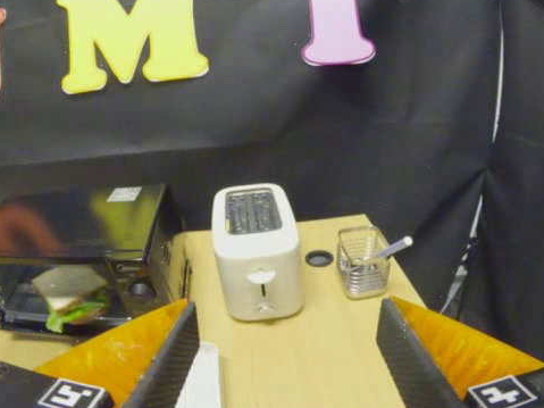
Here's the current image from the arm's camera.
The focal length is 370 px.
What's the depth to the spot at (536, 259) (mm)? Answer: about 717 mm
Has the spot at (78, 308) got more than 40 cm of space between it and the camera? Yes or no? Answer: yes
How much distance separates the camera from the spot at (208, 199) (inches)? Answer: about 34.0 in
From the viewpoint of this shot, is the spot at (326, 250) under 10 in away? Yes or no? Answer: no
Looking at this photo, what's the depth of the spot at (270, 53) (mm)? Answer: about 726 mm
